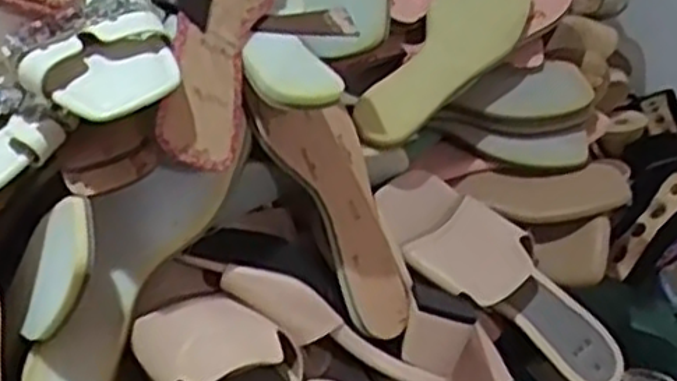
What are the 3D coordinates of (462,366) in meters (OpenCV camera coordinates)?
(0.097, 0.138, 0.694)

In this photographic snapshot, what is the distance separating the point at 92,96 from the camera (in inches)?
21.27

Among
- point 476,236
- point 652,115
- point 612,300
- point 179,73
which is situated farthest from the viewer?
point 652,115

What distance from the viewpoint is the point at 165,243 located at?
0.598 m

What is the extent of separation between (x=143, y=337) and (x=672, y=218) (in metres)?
0.544

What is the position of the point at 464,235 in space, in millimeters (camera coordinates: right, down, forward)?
(100, 36, 705)

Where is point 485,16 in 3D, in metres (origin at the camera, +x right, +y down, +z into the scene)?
(0.126, -0.150, 0.758)

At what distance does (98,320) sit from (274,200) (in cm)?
18.4

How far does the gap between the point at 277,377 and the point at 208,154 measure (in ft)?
0.524

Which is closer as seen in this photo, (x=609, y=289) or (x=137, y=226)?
(x=137, y=226)

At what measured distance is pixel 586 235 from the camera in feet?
2.353

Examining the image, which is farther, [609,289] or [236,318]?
[609,289]

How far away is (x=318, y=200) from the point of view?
2.089 feet

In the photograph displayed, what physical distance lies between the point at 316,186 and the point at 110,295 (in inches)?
6.18

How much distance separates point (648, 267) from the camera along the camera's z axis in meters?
0.864

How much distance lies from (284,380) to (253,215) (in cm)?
16.9

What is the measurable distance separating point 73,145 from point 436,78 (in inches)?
11.94

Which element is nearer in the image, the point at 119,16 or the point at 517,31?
the point at 119,16

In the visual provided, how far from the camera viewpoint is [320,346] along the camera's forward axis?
2.259 ft

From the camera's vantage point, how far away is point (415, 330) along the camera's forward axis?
0.640 m

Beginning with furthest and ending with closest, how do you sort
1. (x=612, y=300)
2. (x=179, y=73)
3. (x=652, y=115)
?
(x=652, y=115) → (x=612, y=300) → (x=179, y=73)

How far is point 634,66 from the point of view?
41.94 inches

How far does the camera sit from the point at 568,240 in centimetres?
72.4
